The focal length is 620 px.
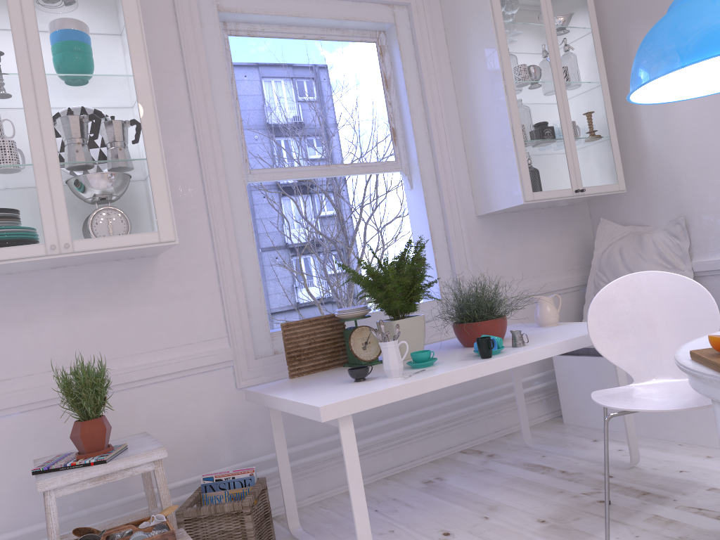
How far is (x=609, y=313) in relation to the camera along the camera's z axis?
7.60 feet

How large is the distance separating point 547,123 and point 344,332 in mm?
1662

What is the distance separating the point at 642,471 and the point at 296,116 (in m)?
2.33

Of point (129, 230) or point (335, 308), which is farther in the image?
point (335, 308)

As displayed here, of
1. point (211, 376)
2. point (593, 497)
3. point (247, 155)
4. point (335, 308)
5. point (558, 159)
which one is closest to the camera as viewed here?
point (593, 497)

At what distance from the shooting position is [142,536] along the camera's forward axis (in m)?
1.90

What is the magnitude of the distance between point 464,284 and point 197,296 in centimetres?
150

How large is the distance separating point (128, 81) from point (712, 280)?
309 centimetres

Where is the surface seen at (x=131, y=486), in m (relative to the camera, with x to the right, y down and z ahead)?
(-0.95, 0.90, 2.59)

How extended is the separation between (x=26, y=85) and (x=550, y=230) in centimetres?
292

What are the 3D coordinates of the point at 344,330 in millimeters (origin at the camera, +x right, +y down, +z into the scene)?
(-66, 266, 2726)

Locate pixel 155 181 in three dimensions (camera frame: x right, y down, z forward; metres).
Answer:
(-0.77, -0.34, 2.36)

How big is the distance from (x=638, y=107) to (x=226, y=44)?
2.37 m

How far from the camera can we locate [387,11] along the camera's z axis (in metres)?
3.48

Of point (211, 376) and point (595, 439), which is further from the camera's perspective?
point (595, 439)

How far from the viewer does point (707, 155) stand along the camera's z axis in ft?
11.0

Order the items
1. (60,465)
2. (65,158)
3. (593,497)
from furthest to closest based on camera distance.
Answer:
(593,497) → (65,158) → (60,465)

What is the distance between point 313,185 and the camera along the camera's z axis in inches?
270

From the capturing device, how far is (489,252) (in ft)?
11.9

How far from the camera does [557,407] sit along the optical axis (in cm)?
372

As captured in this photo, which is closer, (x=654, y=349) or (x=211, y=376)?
(x=654, y=349)

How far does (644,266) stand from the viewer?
3565 mm

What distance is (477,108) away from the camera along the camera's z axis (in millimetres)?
3470
